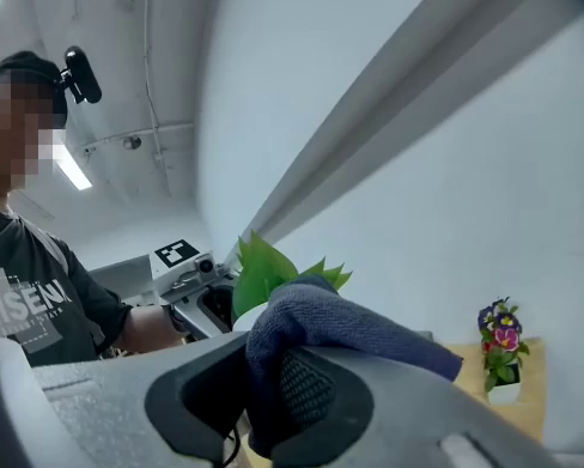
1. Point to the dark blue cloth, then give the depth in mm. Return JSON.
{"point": [348, 321], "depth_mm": 83}
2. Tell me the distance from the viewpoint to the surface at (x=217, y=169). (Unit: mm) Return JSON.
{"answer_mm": 1392}
